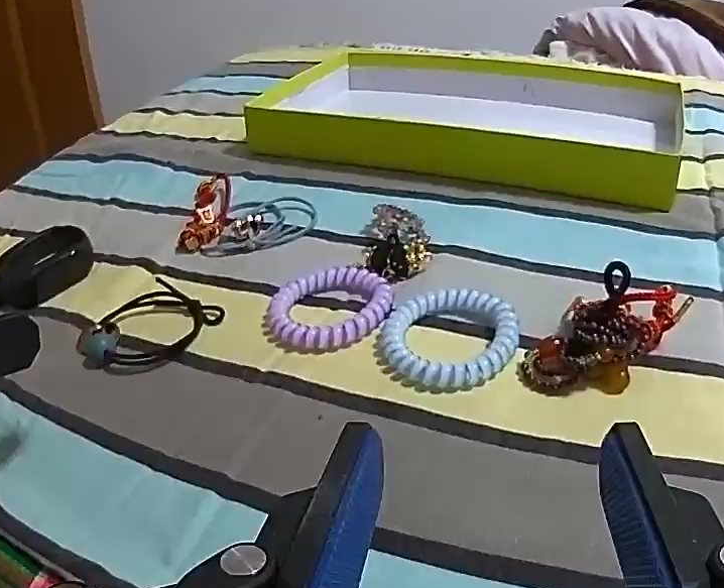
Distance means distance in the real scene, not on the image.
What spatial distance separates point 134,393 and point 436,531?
132 millimetres

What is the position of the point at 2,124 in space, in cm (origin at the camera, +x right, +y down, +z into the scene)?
(-77.2, -33.9, 111.4)

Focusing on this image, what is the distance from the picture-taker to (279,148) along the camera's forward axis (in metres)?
0.402

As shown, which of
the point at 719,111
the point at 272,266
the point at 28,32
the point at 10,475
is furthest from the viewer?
the point at 28,32

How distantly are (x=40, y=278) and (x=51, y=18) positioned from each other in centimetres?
95.6

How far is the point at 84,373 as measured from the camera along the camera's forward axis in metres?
0.249

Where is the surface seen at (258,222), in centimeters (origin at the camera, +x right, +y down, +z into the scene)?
(-5.7, -3.9, 33.7)

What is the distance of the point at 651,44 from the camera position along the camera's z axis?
26.08 inches

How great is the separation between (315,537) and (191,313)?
203mm

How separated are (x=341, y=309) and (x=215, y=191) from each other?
5.75 inches

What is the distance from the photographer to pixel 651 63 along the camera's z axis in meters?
0.656

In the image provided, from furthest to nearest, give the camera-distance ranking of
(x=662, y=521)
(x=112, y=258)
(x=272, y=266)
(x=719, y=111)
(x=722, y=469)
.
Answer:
(x=719, y=111) > (x=112, y=258) > (x=272, y=266) > (x=722, y=469) > (x=662, y=521)

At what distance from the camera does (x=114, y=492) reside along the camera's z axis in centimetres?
19.4

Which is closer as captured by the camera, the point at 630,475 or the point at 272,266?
the point at 630,475

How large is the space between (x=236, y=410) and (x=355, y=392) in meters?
0.045

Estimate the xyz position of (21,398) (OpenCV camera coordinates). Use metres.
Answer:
(-0.149, 0.044, 0.237)

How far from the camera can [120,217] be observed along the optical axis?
0.365 meters

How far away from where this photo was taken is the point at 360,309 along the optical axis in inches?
10.47

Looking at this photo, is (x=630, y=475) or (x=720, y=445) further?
(x=720, y=445)

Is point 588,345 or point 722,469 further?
point 588,345

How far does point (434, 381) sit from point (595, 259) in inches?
4.34

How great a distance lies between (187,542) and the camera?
176mm

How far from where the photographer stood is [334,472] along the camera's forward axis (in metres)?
0.104
